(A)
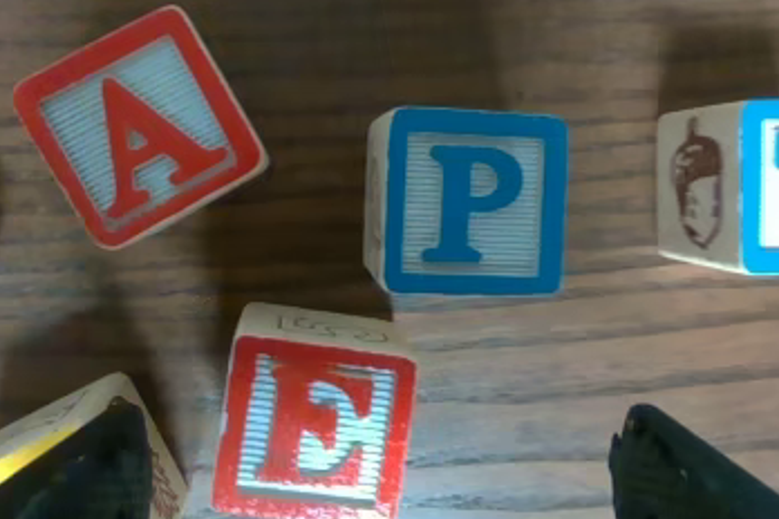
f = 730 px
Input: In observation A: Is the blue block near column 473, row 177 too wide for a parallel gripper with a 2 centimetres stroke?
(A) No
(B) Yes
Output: B
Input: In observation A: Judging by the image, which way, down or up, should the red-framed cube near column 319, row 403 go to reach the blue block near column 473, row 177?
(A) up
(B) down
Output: A
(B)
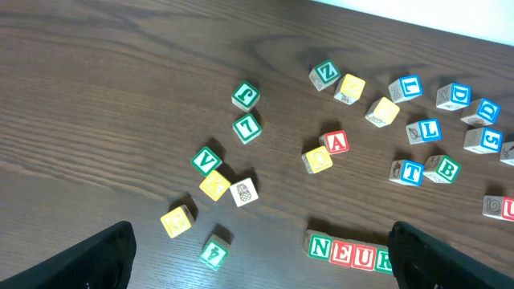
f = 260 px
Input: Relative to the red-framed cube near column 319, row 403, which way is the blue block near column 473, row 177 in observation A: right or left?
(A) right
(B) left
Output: A
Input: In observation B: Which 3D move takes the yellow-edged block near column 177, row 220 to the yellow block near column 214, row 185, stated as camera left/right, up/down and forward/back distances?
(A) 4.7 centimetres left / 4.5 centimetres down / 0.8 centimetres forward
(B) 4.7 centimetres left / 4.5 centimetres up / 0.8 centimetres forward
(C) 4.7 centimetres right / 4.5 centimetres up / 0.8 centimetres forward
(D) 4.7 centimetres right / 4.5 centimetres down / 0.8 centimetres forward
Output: C
